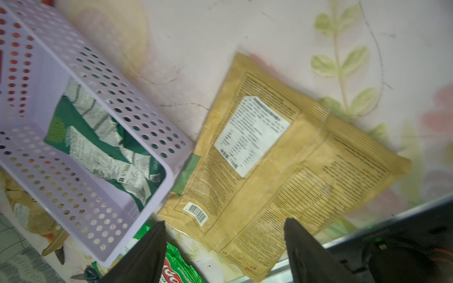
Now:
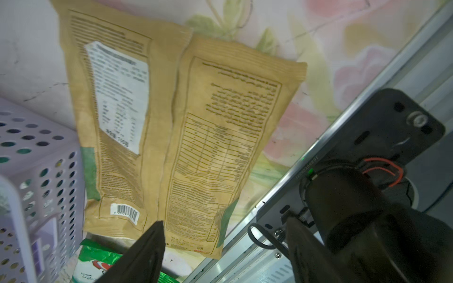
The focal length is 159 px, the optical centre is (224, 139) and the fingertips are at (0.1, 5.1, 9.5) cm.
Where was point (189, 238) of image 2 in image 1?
[251, 256]
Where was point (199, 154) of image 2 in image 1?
[300, 197]
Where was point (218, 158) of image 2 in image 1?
[315, 206]
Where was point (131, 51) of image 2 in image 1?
[283, 112]
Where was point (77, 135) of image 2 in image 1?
[194, 145]
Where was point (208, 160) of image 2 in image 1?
[306, 204]
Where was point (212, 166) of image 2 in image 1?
[308, 210]
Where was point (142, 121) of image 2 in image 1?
[259, 156]
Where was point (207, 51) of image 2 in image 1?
[336, 129]
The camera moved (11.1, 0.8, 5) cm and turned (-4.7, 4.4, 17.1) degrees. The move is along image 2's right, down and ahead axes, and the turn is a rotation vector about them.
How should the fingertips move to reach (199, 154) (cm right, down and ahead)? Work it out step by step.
In image 1: (300, 197)
Lens distortion: small
Corrected for the turn = (300, 197) rotated by (4.7, -4.4, -17.1) degrees = (295, 160)
Shift in x = 295 - 199 = 96 px
Pixels from centre = 295 - 224 = 71 px
Depth = (focal length * move right - pixels from centre * move ahead) / shift = (159 * 11.1 - 71 * 5) / 96 = (1764.9 - 355) / 96 = 1409.9 / 96 = 14.7 cm
Right of the camera = (x - centre x) * depth / focal length = (199 - 224) * 14.7 / 159 = -2.3 cm
Down from the camera = (y - centre y) * depth / focal length = (154 - 139) * 14.7 / 159 = 1.4 cm
From the fingertips = (right, down, depth) - fingertips = (-2.3, 1.4, 14.7) - (0.1, 5.1, 9.5) = (-2.4, -3.7, 5.2) cm
Between the fingers? no
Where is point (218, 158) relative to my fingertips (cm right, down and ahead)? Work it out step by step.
In image 1: (315, 206)
Lens distortion: small
Corrected for the turn = (315, 206) rotated by (4.7, -4.4, -17.1) degrees = (310, 163)
Shift in x = 310 - 218 = 92 px
Pixels from centre = 310 - 224 = 86 px
Depth = (focal length * move right - pixels from centre * move ahead) / shift = (159 * 11.1 - 86 * 5) / 92 = (1764.9 - 430) / 92 = 1334.9 / 92 = 14.5 cm
Right of the camera = (x - centre x) * depth / focal length = (218 - 224) * 14.5 / 159 = -0.5 cm
Down from the camera = (y - centre y) * depth / focal length = (158 - 139) * 14.5 / 159 = 1.7 cm
From the fingertips = (right, down, depth) - fingertips = (-0.5, 1.7, 14.5) - (0.1, 5.1, 9.5) = (-0.6, -3.4, 5.0) cm
Between the fingers? no
